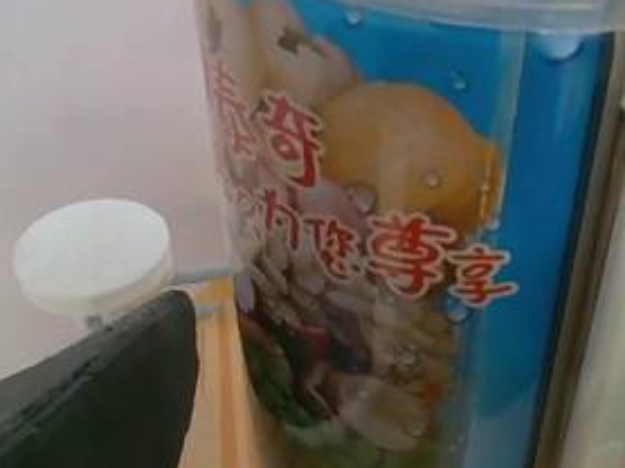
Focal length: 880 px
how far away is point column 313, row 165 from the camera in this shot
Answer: About 0.082 meters.
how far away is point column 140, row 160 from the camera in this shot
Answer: About 0.344 meters.
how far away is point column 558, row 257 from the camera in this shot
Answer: About 0.083 meters.
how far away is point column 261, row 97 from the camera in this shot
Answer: About 0.081 meters.
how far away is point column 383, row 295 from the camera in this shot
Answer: About 0.088 meters.
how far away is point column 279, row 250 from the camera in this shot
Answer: About 0.093 meters.
